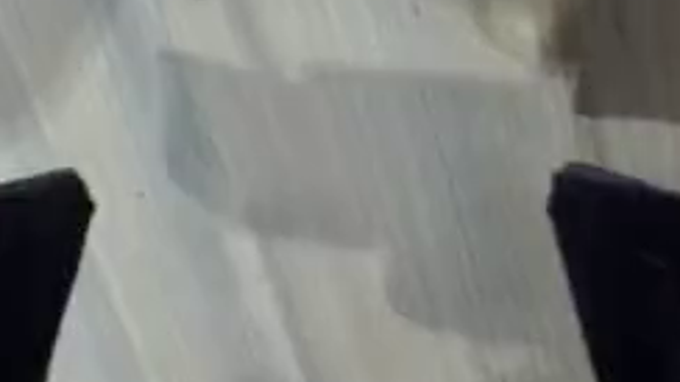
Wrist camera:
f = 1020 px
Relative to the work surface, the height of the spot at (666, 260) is 84 mm.
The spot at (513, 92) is 0 mm above the work surface.
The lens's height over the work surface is 204 mm.
